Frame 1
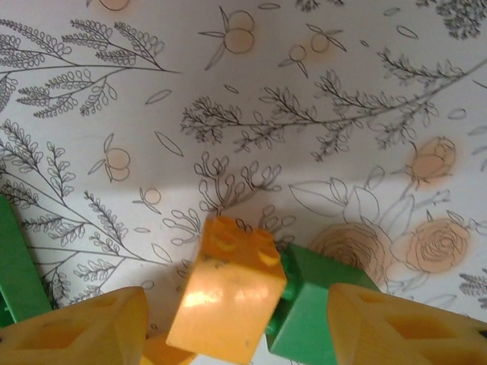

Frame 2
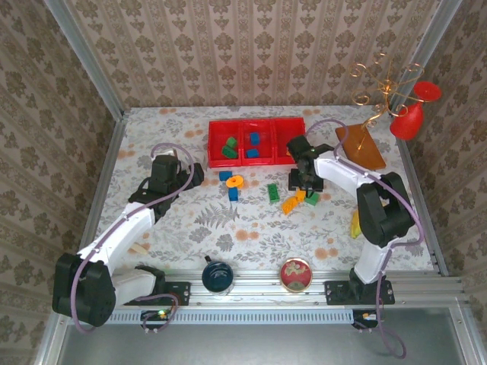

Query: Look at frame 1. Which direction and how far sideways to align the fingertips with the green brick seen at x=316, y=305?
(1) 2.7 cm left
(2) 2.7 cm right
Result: (2)
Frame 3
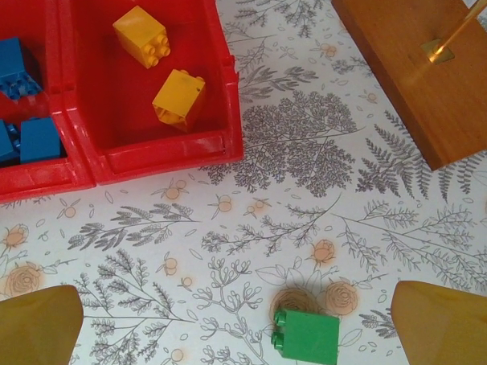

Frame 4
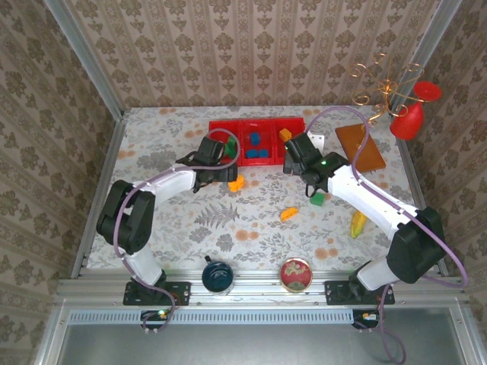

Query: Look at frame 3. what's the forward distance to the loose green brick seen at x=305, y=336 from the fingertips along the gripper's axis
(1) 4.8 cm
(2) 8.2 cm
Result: (2)
